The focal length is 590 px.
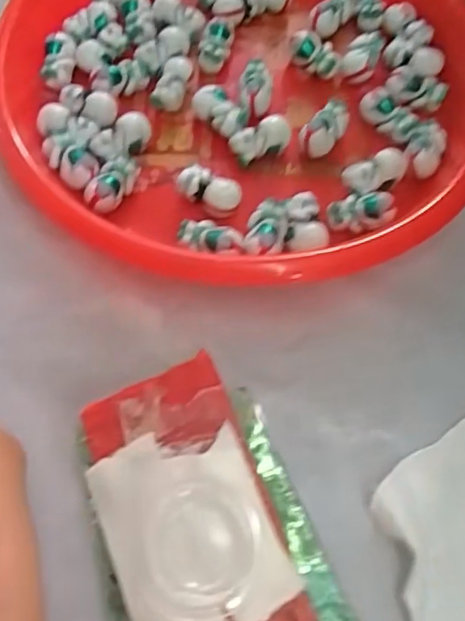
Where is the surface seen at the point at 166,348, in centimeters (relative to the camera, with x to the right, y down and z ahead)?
(-2.3, 1.2, 20.5)

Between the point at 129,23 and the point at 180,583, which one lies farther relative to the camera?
the point at 129,23

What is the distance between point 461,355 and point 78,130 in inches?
6.45

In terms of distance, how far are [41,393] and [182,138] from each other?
115 mm

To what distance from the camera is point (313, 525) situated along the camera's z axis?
194mm

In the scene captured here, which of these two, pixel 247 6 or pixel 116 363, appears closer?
pixel 116 363

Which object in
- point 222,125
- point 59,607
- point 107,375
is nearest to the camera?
point 59,607

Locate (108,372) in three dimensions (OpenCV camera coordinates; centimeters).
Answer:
(-4.2, 2.0, 20.1)

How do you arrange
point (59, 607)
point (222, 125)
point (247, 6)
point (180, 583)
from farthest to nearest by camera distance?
point (247, 6), point (222, 125), point (59, 607), point (180, 583)

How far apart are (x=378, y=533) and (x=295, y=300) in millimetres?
79

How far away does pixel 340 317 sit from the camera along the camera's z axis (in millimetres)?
217

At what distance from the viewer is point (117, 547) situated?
0.182 metres

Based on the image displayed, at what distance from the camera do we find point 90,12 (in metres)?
0.245

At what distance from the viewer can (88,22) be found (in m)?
0.244

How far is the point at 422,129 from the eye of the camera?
23.3 cm

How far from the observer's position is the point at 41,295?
21.5cm

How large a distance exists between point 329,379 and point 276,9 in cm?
17.2

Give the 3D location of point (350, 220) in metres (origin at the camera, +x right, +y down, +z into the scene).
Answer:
(0.043, -0.033, 0.217)

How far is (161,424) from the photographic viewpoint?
195 millimetres

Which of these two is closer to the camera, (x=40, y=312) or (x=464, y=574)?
(x=464, y=574)

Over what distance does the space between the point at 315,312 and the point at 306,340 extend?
11 millimetres

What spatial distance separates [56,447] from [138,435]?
0.026 meters

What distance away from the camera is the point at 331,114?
23.0 cm
